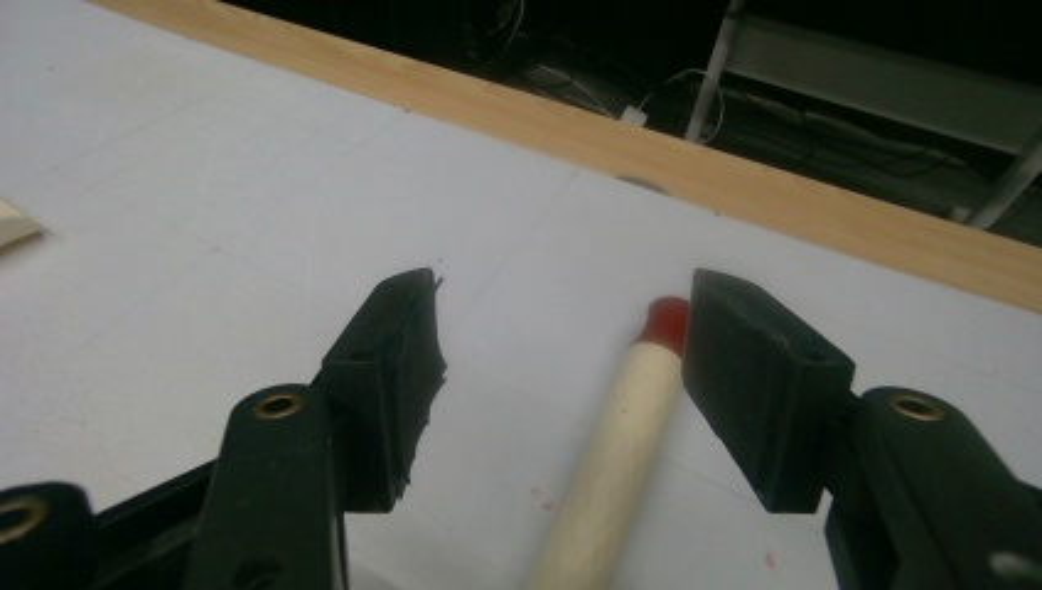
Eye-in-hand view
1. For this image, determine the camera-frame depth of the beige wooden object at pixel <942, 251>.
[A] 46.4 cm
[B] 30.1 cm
B
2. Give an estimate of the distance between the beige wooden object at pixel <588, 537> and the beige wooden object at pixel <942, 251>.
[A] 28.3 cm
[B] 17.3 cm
A
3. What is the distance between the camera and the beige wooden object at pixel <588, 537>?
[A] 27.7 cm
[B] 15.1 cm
B
